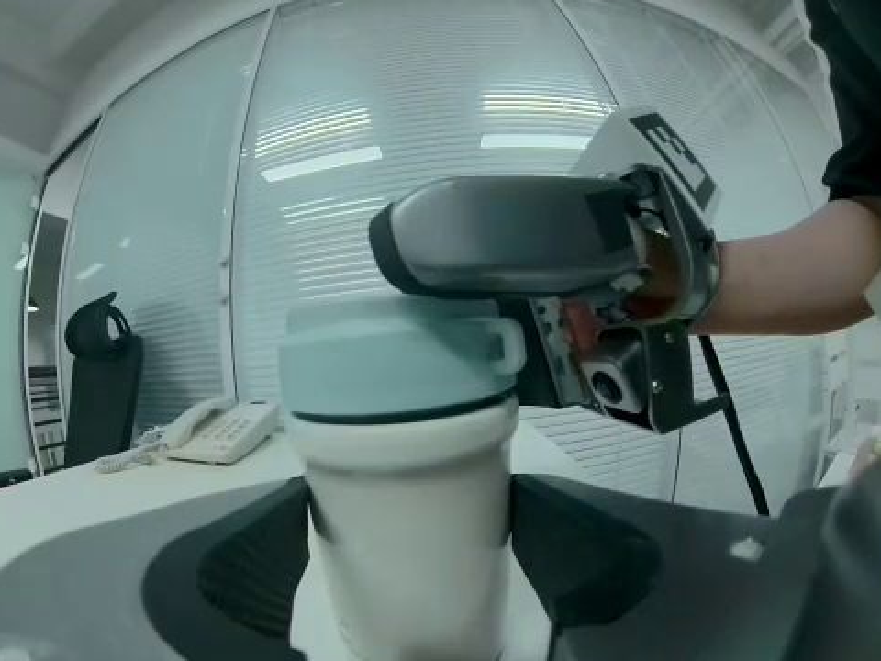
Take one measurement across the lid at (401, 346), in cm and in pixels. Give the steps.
Physical size ≈ 2.9 cm
Edges: (401, 296), (401, 419)
Apparent size = 419 - 296 = 123 px
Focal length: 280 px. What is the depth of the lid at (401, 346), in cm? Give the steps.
Depth = focal length * physical size / apparent size = 280 * 2.9 / 123 = 6.6 cm
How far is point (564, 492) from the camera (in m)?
0.06
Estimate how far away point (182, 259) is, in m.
0.64
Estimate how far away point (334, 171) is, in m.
0.59
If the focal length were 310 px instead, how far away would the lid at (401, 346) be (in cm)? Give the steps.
Depth = focal length * physical size / apparent size = 310 * 2.9 / 123 = 7.3 cm
